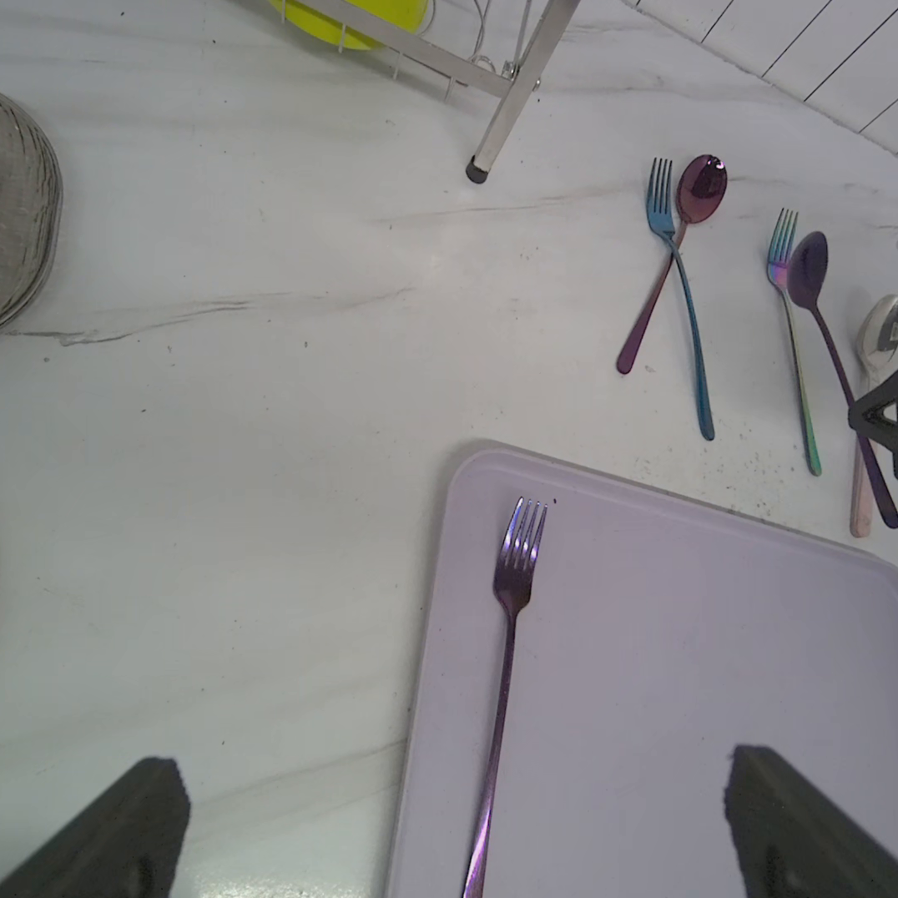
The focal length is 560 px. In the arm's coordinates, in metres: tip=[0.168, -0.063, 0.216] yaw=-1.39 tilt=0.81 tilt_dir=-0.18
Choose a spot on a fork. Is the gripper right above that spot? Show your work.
Fork: at (519, 551)
Spot straight below the gripper: (280, 674)
Gap right in the picture ~ 0.132 m
Gap up in the picture ~ 0.061 m
Picture right, in the arm's axes = (cos(yaw), sin(yaw)) = (cos(-1.39), sin(-1.39)) = (0.180, -0.984)
Picture up, in the arm's axes = (-sin(yaw), cos(yaw)) = (0.984, 0.180)
Move = gap right * picture right + gap up * picture up = 0.132 * (0.180, -0.984) + 0.061 * (0.984, 0.180) = (0.084, -0.119) m
New position = tip + move = (0.168, -0.063) + (0.084, -0.119) = (0.252, -0.182) m
Length of the move = sqrt(0.084**2 + (-0.119)**2) = 0.146 m
Lined up (within 0.02 m)? 0.146 >= 0.02, so no
